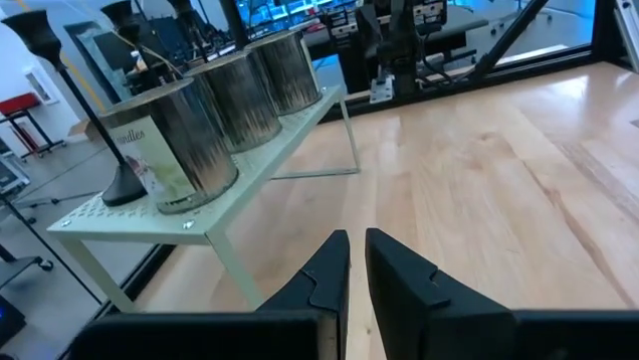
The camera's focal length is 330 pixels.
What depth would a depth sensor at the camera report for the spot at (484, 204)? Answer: roughly 36.4 cm
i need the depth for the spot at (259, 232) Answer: roughly 45.5 cm
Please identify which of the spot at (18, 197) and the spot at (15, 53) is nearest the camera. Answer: the spot at (18, 197)
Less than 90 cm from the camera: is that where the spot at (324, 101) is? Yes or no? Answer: yes
